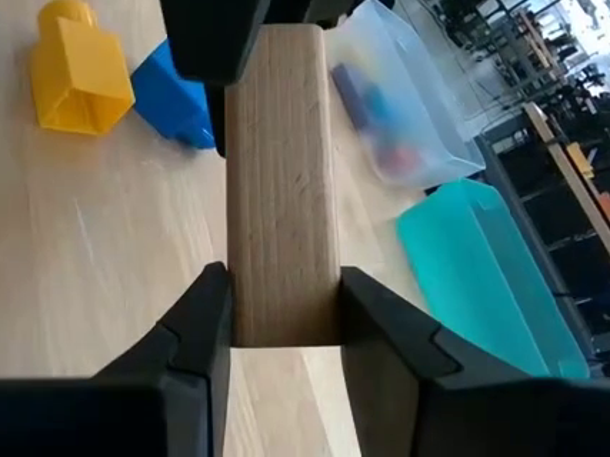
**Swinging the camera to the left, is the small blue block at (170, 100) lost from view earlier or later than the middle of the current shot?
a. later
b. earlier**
a

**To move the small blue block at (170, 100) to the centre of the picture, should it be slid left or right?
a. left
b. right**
b

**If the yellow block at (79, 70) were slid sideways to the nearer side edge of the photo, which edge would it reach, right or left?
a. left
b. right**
a

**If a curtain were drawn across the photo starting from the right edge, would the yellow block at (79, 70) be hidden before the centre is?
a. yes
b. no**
b

